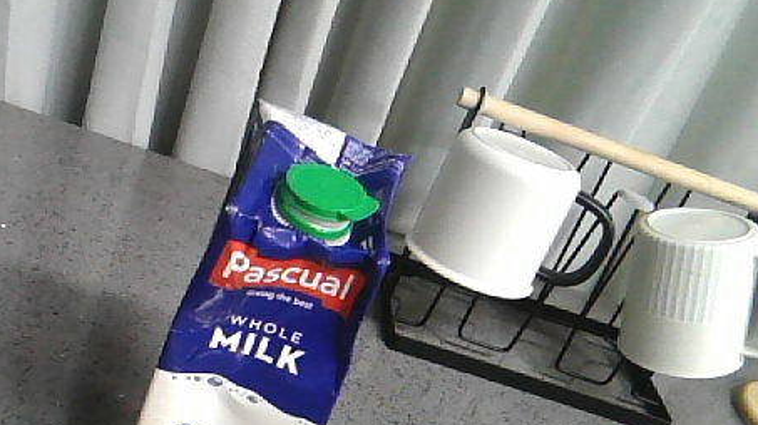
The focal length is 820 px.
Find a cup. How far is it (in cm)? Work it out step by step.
Location: (693, 260)
Edge pixels: (691, 377), (730, 212)
Size in pixels = √((730 - 691)² + (377 - 212)²) = 170 px
Real size ≈ 11.7 cm
Distance = focal length × real size / size in pixels = 820 × 11.7 / 170 = 56.4 cm
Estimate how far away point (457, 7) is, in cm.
70.8
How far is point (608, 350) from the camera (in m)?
0.706
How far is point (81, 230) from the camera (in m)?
0.594
